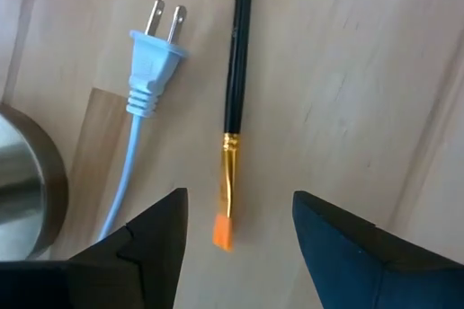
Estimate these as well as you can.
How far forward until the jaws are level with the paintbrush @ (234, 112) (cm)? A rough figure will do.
It's 4 cm.
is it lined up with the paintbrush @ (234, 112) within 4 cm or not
yep
